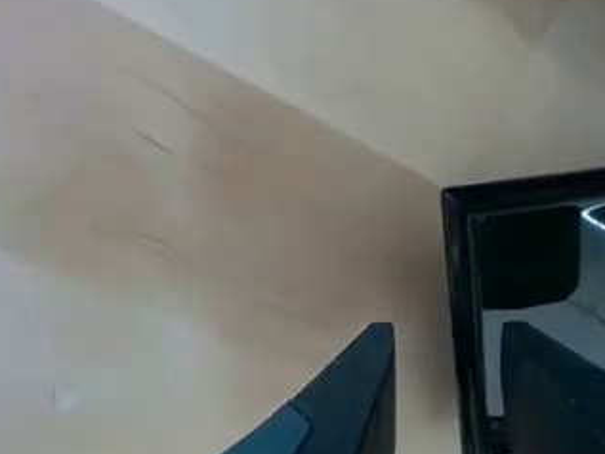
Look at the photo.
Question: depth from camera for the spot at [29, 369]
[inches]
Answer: Approximately 4.7 inches.

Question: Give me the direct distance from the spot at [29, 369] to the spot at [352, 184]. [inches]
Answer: Approximately 2.6 inches.

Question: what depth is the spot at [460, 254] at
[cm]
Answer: Approximately 10.1 centimeters.

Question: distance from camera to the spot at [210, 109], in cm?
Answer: Approximately 10.9 centimeters.

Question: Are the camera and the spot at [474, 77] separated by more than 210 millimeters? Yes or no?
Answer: No.

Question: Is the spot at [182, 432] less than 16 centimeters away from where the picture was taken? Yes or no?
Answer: Yes.

